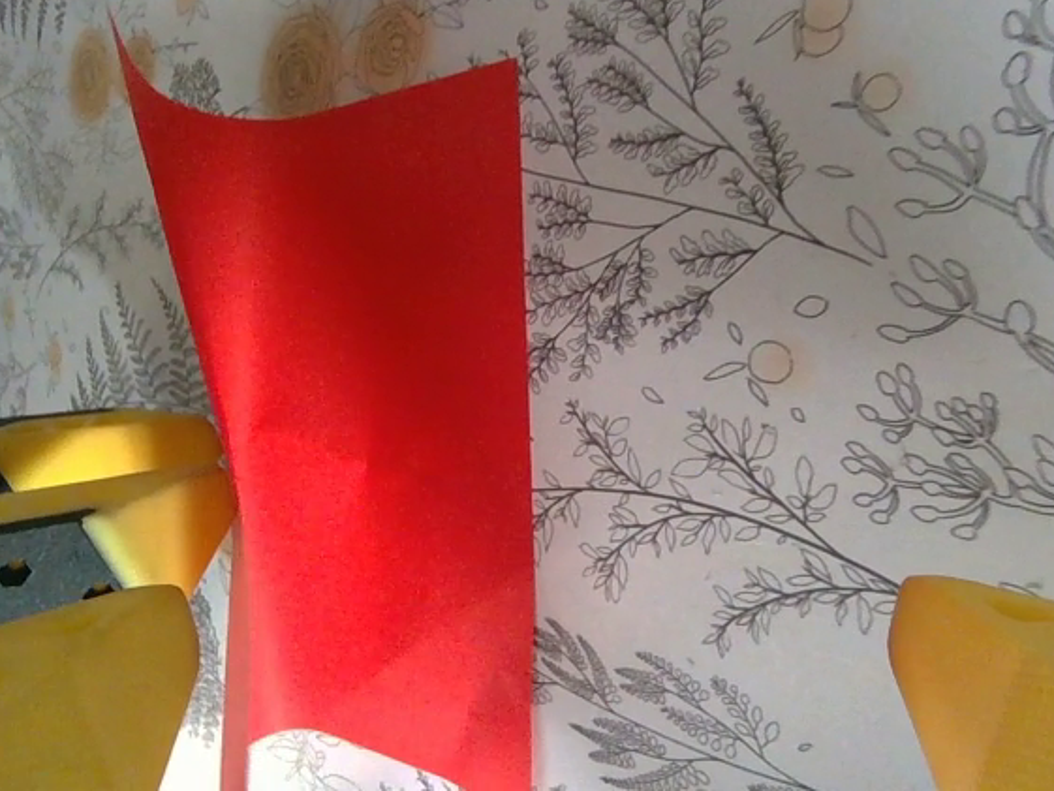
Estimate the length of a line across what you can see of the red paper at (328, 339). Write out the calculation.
Physical size ≈ 19.5 cm
Opposite edges: (321, 112), (342, 738)
Size in the image = √((342 − 321)² + (738 − 112)²) = 626 px
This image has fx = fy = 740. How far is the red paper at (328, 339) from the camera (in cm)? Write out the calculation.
Distance from the camera = focal length × physical size / size in the image = 740 × 19.5 / 626 = 23.1 cm
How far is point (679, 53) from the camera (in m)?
0.159
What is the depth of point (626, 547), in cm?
17.1
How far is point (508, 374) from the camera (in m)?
0.188
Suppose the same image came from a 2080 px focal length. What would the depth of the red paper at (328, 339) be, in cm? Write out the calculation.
Distance from the camera = focal length × physical size / size in the image = 2080 × 19.5 / 626 = 64.8 cm
